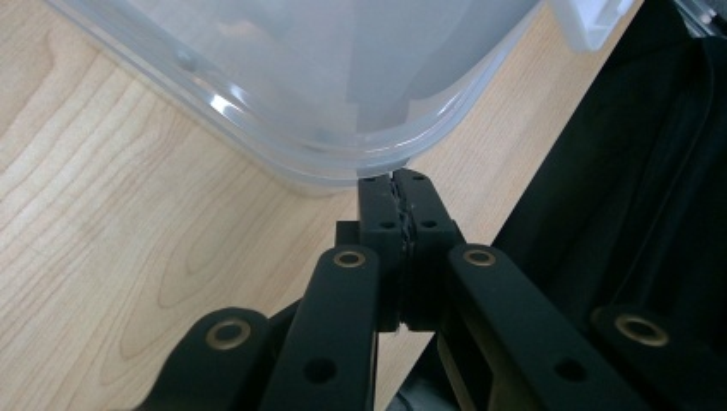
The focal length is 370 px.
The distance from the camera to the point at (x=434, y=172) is 21.8 cm.
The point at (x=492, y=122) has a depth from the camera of 22.6 cm.
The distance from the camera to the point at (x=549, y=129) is 23.3 cm.
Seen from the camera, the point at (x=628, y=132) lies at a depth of 27.5 cm.
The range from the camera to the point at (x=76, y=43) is 18.9 cm.
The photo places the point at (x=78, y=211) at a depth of 18.4 cm.
